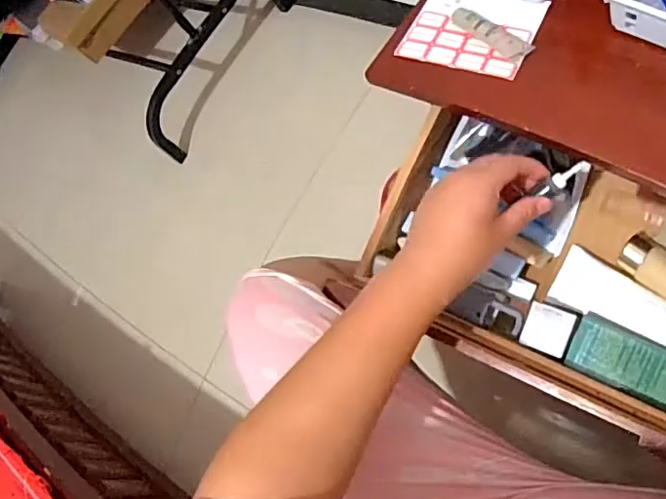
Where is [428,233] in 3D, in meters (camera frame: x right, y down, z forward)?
(0.066, -0.011, 0.418)

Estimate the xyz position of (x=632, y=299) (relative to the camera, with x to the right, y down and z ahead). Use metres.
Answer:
(0.270, 0.041, 0.495)

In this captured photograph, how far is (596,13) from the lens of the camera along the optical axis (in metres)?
0.494

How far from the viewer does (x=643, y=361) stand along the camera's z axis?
467 millimetres

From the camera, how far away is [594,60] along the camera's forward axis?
48.0 cm

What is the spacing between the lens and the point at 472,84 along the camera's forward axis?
51.6cm

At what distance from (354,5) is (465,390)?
757mm

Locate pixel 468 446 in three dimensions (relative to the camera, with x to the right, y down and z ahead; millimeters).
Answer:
(116, 175, 500)

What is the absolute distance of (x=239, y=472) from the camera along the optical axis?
377 millimetres

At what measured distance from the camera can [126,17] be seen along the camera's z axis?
1.304 metres

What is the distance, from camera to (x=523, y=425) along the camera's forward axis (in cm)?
85.3

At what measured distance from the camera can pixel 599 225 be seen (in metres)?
0.527

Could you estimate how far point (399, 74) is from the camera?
0.551 meters
